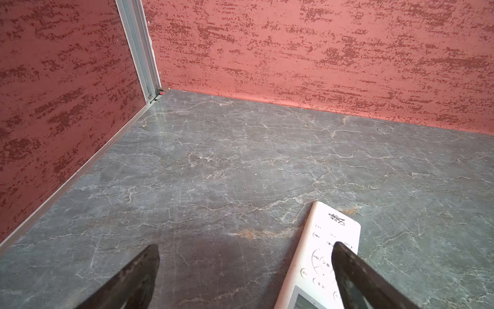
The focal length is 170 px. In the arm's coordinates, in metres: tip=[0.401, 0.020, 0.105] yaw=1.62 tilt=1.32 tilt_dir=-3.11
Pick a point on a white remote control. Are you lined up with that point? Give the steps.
White remote control: pixel (309, 289)
Going straight down, the gripper lands at: (235, 299)
Error right in the picture ~ 0.064 m
Error up in the picture ~ 0.003 m
Picture right, in the arm's axes = (cos(yaw), sin(yaw)) = (cos(1.62), sin(1.62)) = (-0.049, 0.999)
Picture up, in the arm's axes = (-sin(yaw), cos(yaw)) = (-0.999, -0.049)
Move = error right * picture right + error up * picture up = 0.064 * (-0.049, 0.999) + 0.003 * (-0.999, -0.049) = (-0.006, 0.064) m
Target = tip + move = (0.401, 0.020) + (-0.006, 0.064) = (0.395, 0.084) m
Distance to move = sqrt((-0.006)**2 + 0.064**2) = 0.064 m
Lined up (within 0.02 m)? 0.064 >= 0.02, so no
